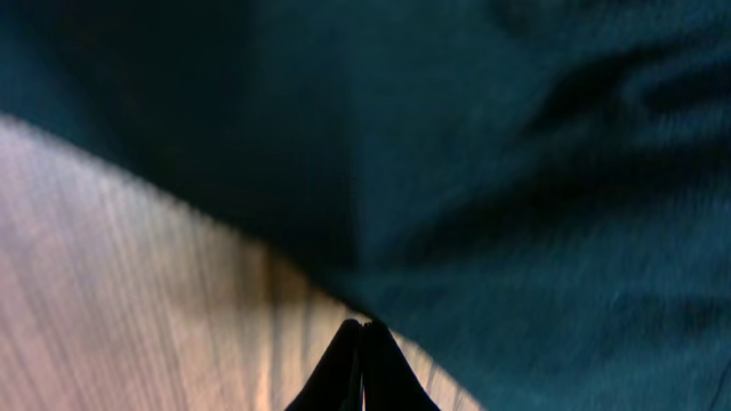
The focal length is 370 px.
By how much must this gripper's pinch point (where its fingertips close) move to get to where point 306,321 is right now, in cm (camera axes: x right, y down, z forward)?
(-1.6, 0.0, 1.6)

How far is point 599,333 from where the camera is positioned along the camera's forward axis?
12.5cm

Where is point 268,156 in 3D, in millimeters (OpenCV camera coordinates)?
(-23, -11, 90)

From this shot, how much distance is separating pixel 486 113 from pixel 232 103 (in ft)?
0.203

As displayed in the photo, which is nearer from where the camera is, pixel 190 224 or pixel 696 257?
pixel 190 224

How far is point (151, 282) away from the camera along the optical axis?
100mm

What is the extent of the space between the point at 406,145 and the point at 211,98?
1.85 inches

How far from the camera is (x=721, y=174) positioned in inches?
4.15

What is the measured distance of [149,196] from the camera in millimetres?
90

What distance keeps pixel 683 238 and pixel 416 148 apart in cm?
8.9

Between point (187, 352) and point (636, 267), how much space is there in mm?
141

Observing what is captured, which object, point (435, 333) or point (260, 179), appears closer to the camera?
point (260, 179)

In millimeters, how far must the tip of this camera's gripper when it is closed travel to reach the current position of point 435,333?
34

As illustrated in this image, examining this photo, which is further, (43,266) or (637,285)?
(637,285)

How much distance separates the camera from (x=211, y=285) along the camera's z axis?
0.103 meters

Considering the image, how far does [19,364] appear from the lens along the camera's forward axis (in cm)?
10.8

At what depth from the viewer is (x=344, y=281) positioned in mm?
107

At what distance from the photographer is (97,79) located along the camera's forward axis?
7.9cm

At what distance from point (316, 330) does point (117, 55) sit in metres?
0.087

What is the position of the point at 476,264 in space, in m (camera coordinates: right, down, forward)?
(0.034, 0.018, 0.109)

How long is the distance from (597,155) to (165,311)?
0.423 feet

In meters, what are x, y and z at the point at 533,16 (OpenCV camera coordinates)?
(0.039, -0.042, 0.083)

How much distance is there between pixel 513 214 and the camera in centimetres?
10.5

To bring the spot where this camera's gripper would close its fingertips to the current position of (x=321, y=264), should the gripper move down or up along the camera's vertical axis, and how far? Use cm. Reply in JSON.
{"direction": "up", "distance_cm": 1.8}

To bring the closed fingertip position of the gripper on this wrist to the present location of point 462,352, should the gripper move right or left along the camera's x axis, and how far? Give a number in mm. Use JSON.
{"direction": "right", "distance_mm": 33}
